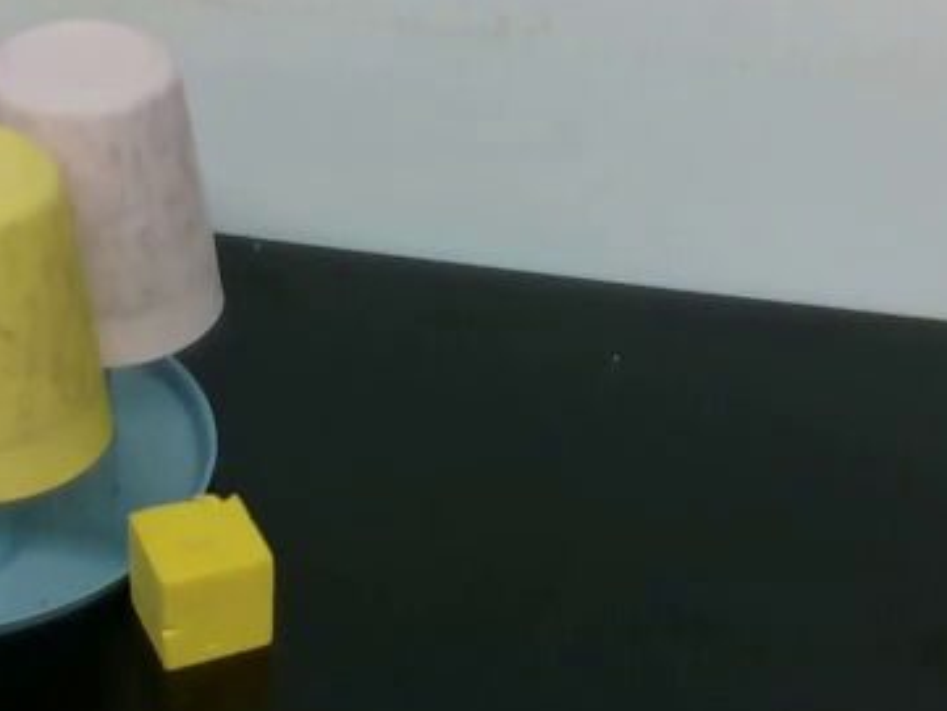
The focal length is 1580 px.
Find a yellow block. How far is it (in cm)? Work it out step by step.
Location: (203, 570)
Edge pixels: (186, 501), (219, 657)
Apparent size = √((219 − 186)² + (657 − 501)²) = 159 px
Actual size ≈ 4.6 cm
Distance from the camera = focal length × actual size ÷ apparent size = 1580 × 4.6 ÷ 159 = 45.7 cm
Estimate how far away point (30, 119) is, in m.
0.405
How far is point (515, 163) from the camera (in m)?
0.620
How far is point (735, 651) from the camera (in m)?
0.465
